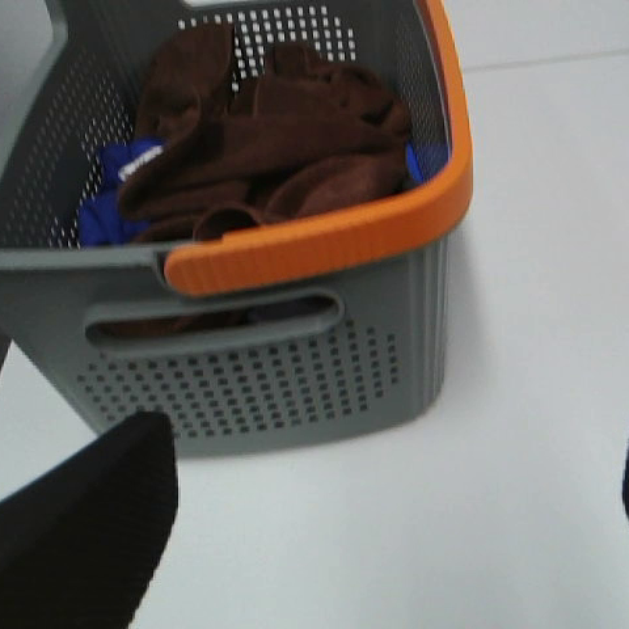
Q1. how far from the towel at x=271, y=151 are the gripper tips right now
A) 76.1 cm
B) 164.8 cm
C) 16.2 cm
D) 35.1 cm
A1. D)

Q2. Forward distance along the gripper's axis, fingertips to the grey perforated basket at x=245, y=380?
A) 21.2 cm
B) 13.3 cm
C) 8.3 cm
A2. A)

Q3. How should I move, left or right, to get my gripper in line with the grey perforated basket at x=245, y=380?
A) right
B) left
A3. B)

